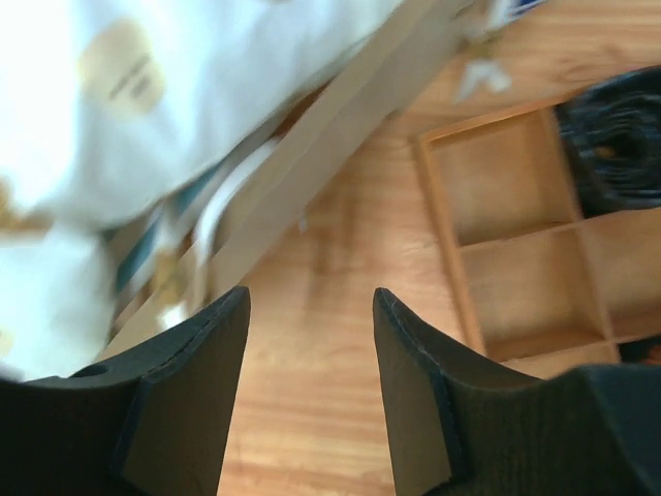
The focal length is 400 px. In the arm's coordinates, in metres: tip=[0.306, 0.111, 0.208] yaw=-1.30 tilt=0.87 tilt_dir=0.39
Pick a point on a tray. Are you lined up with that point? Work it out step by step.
Tray: at (496, 196)
Spot straight below the gripper: (351, 268)
Error right in the picture: about 0.116 m
Error up in the picture: about 0.058 m
Picture right, in the arm's axes = (cos(yaw), sin(yaw)) = (cos(-1.30), sin(-1.30)) = (0.267, -0.964)
Picture up, in the arm's axes = (-sin(yaw), cos(yaw)) = (0.964, 0.267)
Move = error right * picture right + error up * picture up = 0.116 * (0.267, -0.964) + 0.058 * (0.964, 0.267) = (0.087, -0.096) m
New position = tip + move = (0.306, 0.111) + (0.087, -0.096) = (0.393, 0.015) m
Length of the move = sqrt(0.087^2 + (-0.096)^2) = 0.130 m
Lined up (within 0.02 m)? 0.130 >= 0.02, so no
